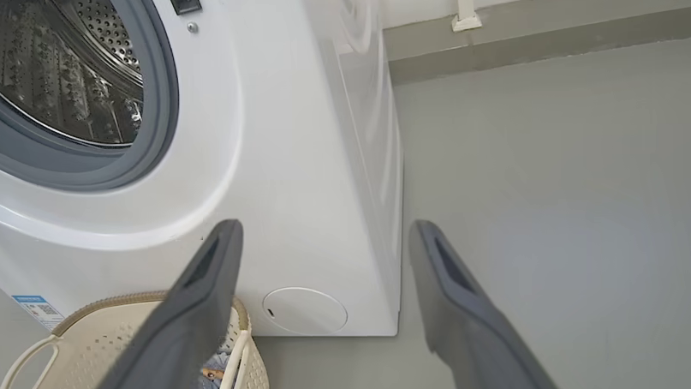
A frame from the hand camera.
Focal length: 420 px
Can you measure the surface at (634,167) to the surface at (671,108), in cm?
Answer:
18.0
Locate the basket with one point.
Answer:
(106,306)
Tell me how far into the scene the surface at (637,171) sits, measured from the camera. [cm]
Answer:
67.9
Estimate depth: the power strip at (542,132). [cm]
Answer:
Power strip not found.
